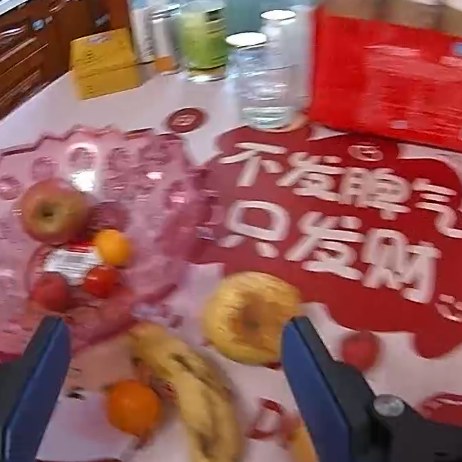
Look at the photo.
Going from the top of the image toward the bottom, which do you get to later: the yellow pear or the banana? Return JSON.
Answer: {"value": "the banana"}
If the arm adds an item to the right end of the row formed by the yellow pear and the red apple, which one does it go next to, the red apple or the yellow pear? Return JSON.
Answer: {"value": "the yellow pear"}
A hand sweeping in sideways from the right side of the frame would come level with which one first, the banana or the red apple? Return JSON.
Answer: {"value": "the banana"}
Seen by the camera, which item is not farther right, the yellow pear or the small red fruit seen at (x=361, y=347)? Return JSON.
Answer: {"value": "the yellow pear"}
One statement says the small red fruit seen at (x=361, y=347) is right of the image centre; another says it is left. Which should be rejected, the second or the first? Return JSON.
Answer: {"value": "the second"}
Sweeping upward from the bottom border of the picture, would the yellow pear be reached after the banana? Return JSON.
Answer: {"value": "yes"}
